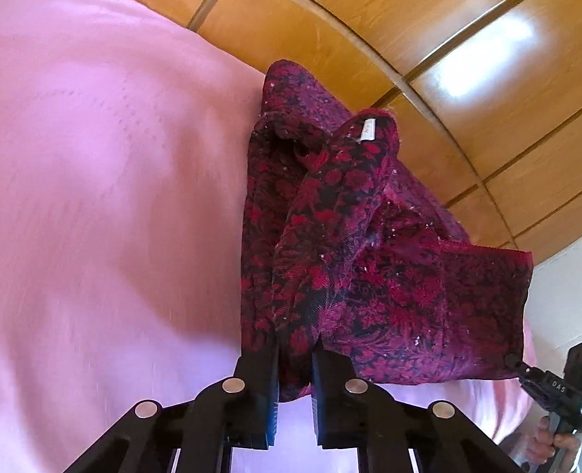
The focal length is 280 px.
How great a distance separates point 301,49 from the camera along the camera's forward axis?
1.464 ft

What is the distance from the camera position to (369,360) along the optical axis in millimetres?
147

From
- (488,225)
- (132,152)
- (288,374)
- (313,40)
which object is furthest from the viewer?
(488,225)

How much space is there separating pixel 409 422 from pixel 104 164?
7.73 inches

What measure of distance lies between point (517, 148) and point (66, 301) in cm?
86.4

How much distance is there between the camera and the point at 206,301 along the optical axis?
0.147 meters

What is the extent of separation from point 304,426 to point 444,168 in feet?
2.254

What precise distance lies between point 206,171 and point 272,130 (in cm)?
6.7

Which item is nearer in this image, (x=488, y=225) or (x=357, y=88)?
(x=357, y=88)

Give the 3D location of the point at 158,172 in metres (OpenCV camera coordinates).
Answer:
(-0.088, -0.043, 0.170)

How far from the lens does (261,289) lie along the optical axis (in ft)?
0.485

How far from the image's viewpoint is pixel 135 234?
0.138 meters

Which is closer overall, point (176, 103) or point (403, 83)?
point (176, 103)

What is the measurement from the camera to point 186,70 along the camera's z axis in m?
0.268

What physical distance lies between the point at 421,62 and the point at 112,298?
1.994 ft

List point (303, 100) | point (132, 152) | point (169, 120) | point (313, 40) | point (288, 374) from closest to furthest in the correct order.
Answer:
1. point (288, 374)
2. point (132, 152)
3. point (169, 120)
4. point (303, 100)
5. point (313, 40)

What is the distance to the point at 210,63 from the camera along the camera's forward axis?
12.57 inches

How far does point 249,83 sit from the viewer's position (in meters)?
0.354

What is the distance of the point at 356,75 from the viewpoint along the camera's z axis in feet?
1.582

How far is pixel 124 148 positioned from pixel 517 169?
0.862 meters

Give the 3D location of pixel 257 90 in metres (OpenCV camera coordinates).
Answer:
(-0.047, -0.204, 0.355)

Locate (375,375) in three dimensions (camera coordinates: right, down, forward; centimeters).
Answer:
(5.2, 8.5, 15.3)

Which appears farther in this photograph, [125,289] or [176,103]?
[176,103]
